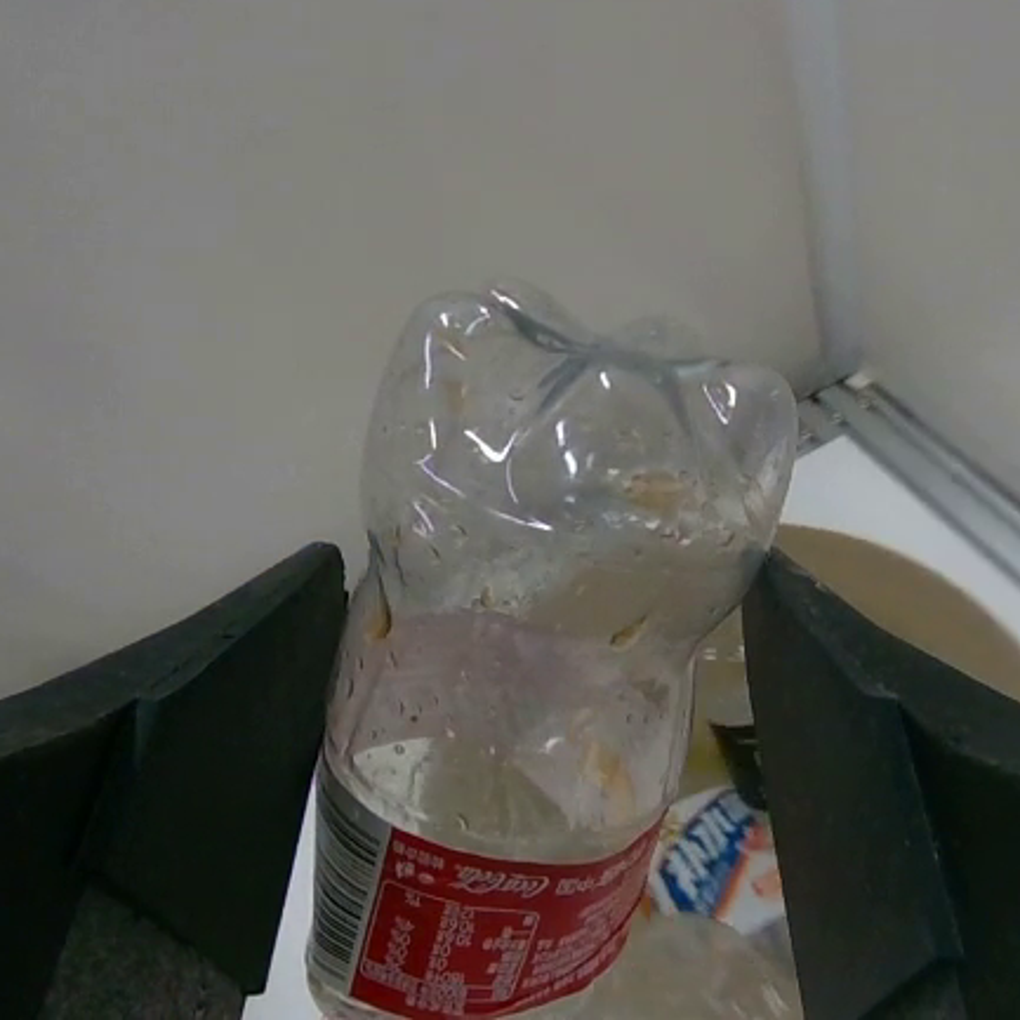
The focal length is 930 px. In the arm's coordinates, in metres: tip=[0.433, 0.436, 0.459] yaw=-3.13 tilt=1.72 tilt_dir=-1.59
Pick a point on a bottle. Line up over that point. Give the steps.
Bottle: at (573, 491)
Going straight down, the gripper lands at: (540, 566)
Gap right in the image ≈ 0.011 m
Gap up in the image ≈ -0.008 m, after correcting for the viewing angle (in raw pixels, the point is above the landing spot)
Image right, in the arm's axes = (cos(yaw), sin(yaw)) = (cos(-3.13), sin(-3.13)) = (-1.000, -0.012)
Image up, in the arm's axes = (-sin(yaw), cos(yaw)) = (0.012, -1.000)
Move = gap right · image right + gap up · image up = 0.011 · (-1.000, -0.012) + (-0.008) · (0.012, -1.000) = (-0.011, 0.008) m
Target = tip + move = (0.433, 0.436) + (-0.011, 0.008) = (0.422, 0.444) m
Length of the move = √((-0.011)² + 0.008²) = 0.014 m
Already lined up (within 0.02 m)? 0.014 < 0.02, so yes
